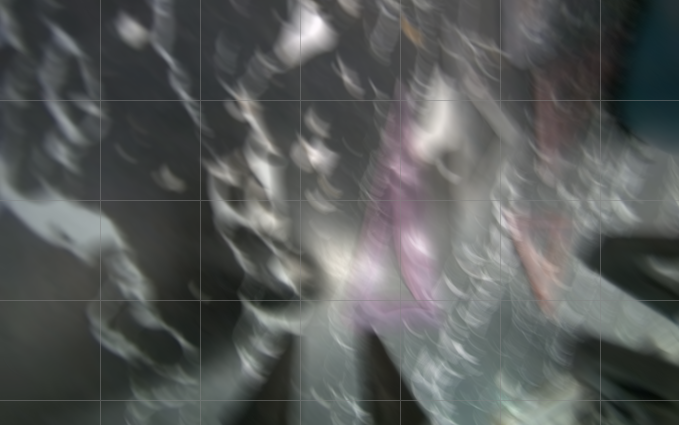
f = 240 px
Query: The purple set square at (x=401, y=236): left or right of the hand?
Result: right
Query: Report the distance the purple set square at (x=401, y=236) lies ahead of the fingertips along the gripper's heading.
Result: around 1.7 inches
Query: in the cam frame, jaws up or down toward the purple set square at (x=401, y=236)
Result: up
